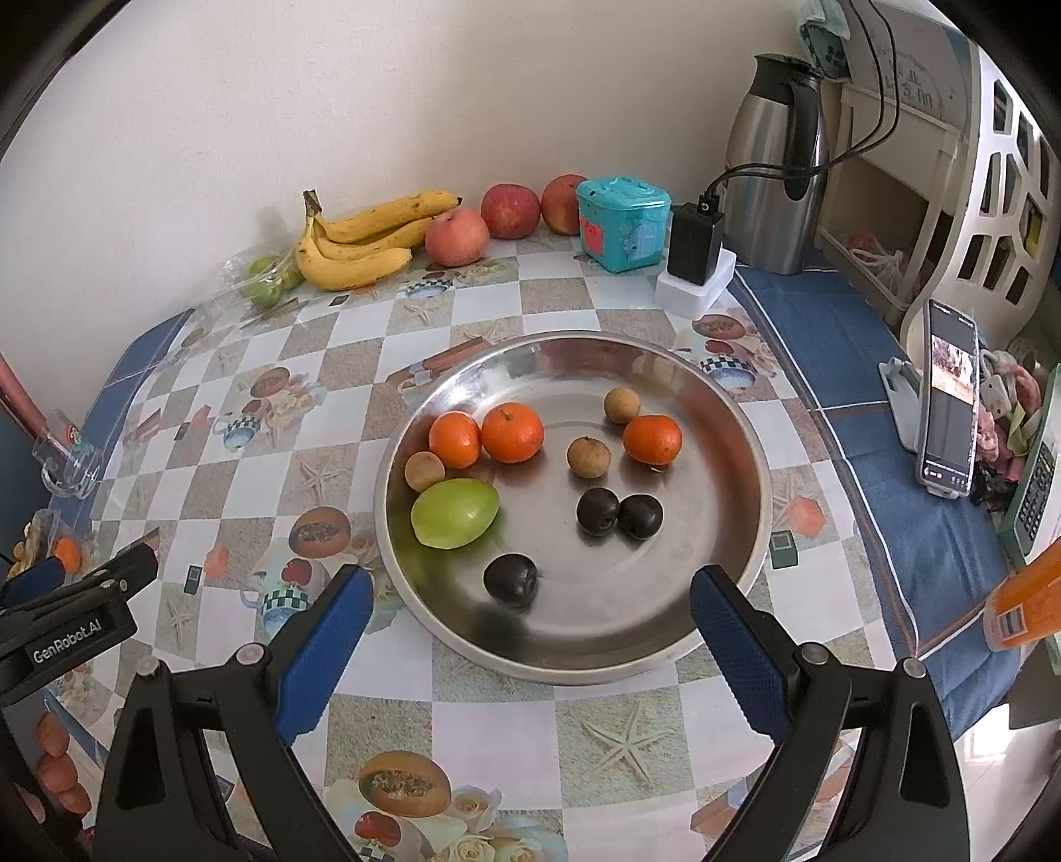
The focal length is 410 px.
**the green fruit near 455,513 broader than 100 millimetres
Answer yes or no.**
no

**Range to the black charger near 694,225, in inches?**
11.0 inches or so.

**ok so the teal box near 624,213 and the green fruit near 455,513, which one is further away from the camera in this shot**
The farther one is the teal box.

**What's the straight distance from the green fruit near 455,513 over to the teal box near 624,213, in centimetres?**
Just about 31.1 centimetres.

